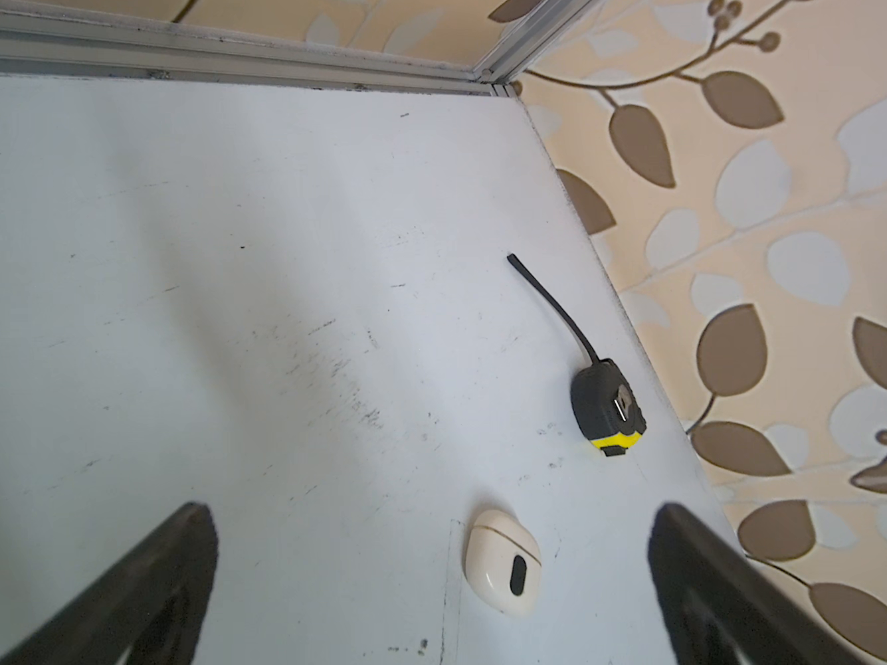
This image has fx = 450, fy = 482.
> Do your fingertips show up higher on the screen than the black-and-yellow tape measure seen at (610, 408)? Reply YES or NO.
NO
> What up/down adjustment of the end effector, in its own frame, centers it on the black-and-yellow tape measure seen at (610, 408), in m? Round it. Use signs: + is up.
-0.18
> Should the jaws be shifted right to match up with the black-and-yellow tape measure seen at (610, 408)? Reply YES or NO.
YES
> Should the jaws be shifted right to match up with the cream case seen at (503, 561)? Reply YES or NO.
YES
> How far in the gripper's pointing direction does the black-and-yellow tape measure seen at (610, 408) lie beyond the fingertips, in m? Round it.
0.23
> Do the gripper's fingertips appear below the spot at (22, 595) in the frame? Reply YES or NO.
NO
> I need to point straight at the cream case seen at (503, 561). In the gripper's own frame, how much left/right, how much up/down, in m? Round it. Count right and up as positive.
(0.04, -0.17)
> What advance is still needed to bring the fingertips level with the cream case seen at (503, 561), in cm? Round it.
10
